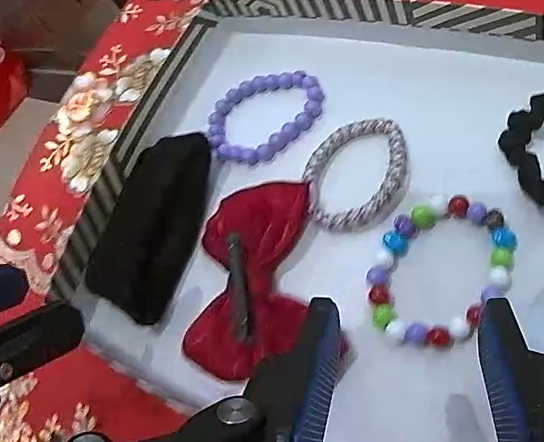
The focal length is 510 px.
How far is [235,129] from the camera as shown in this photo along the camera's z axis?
306 mm

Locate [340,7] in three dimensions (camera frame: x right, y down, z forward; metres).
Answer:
(0.036, -0.123, 0.272)

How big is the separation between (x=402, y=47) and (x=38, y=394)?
0.325 m

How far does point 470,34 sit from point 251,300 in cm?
17.6

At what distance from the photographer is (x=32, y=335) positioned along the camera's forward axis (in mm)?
158

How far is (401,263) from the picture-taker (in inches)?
8.90

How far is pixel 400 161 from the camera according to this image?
0.238 m

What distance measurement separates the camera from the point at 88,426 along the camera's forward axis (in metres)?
0.278

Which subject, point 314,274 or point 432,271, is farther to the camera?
point 314,274

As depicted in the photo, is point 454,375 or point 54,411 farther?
point 54,411

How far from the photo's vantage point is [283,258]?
0.828ft

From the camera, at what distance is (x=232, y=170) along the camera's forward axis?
29.5 cm

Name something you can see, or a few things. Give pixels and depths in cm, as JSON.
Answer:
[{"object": "tray", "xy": [462, 19], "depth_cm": 23.3}]

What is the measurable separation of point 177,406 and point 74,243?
12.5cm

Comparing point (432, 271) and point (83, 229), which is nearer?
point (432, 271)

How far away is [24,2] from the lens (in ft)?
5.149

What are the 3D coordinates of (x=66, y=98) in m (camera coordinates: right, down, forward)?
(-0.180, -0.098, 0.400)

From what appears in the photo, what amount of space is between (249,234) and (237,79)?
0.127 meters
